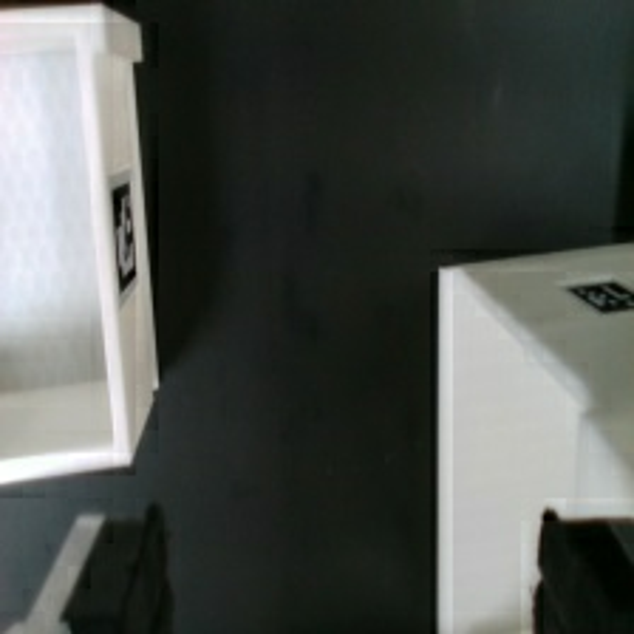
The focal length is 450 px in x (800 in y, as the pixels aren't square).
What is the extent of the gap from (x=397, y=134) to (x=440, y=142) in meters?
0.019

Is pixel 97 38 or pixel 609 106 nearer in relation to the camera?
pixel 97 38

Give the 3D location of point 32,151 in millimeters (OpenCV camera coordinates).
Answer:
(-113, -35, 175)

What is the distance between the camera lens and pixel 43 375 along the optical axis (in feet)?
0.615

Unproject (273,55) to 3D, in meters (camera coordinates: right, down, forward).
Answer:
(-0.020, -0.058, 0.181)

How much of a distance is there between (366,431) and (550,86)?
118mm

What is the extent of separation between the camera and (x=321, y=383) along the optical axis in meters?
0.204

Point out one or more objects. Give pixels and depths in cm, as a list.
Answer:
- housing (539,425): 21.9 cm
- tray (72,256): 18.2 cm

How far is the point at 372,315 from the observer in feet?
0.662

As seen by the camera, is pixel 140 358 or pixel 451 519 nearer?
pixel 140 358

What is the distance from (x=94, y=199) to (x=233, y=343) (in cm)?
7.0

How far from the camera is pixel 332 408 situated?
0.206 metres

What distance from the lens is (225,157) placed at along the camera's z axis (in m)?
0.184

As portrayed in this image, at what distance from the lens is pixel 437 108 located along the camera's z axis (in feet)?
0.630

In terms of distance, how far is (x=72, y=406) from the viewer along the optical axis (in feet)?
0.570

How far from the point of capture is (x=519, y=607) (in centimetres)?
23.4

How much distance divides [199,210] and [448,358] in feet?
0.387
